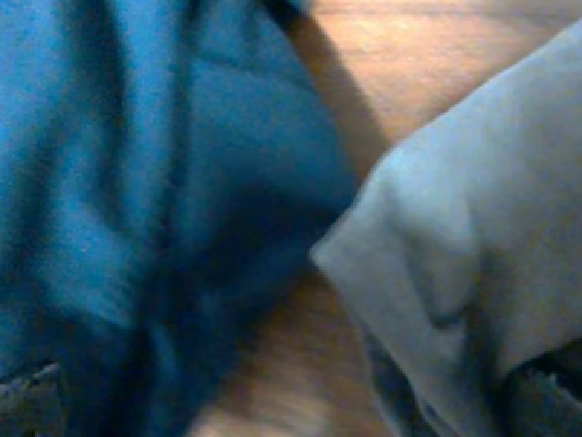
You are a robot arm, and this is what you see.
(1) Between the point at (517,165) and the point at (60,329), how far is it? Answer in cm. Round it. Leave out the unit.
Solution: 10
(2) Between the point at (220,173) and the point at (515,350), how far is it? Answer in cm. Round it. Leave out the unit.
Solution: 7
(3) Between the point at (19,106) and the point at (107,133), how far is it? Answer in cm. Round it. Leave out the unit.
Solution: 2
